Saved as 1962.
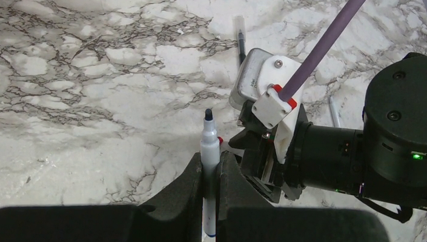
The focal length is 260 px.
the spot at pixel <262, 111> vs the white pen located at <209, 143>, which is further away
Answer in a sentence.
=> The more distant is the spot at pixel <262, 111>.
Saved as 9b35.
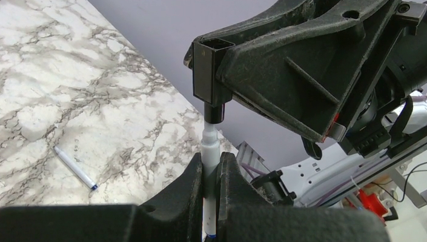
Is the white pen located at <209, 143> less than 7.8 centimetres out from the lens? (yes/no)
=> No
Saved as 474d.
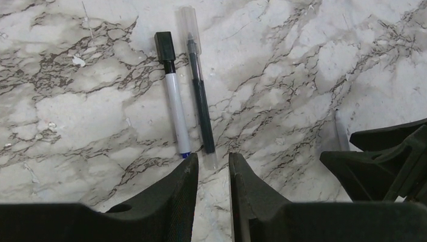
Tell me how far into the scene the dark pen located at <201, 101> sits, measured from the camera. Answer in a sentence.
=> It's about 22.9 centimetres away.
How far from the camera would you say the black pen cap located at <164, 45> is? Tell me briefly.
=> Close to 21.4 centimetres.
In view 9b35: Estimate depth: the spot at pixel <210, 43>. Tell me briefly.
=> Estimated at 10.3 centimetres.
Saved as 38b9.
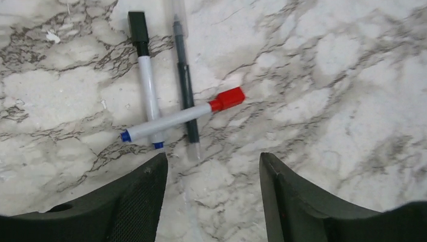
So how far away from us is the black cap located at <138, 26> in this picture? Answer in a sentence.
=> Its depth is about 20.0 centimetres.
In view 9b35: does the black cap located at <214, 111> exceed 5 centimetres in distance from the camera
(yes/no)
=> Yes
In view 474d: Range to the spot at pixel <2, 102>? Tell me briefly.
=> 18.3 centimetres or so.
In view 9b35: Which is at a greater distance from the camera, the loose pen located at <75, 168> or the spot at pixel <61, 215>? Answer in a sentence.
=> It would be the loose pen located at <75, 168>.
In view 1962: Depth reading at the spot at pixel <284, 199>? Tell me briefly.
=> Maybe 35.2 centimetres.
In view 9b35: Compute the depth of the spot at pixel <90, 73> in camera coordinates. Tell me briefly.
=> Roughly 54.6 centimetres.
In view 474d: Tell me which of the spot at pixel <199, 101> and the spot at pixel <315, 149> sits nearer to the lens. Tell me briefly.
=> Closer: the spot at pixel <199, 101>
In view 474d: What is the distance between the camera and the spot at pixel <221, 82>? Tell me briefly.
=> Close to 24.3 centimetres.
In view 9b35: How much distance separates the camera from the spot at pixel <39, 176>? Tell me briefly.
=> Close to 34.9 centimetres.
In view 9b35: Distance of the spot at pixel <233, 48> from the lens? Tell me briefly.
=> Roughly 9.4 centimetres from the viewpoint.
